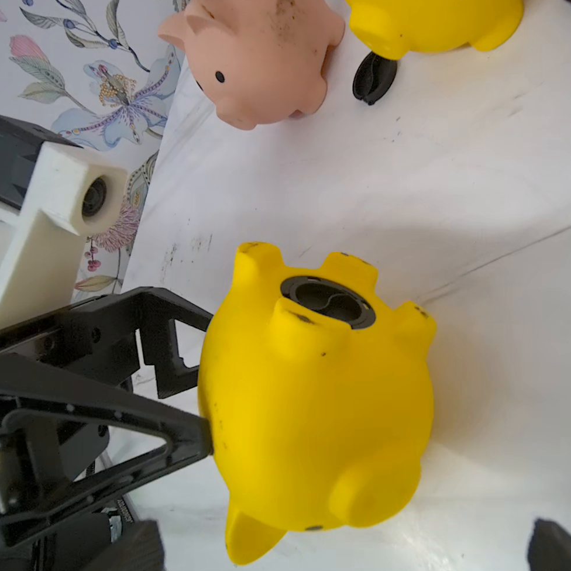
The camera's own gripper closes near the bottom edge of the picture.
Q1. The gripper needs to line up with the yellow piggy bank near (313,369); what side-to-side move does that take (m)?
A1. left 0.010

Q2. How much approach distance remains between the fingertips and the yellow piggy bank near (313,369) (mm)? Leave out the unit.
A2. 47

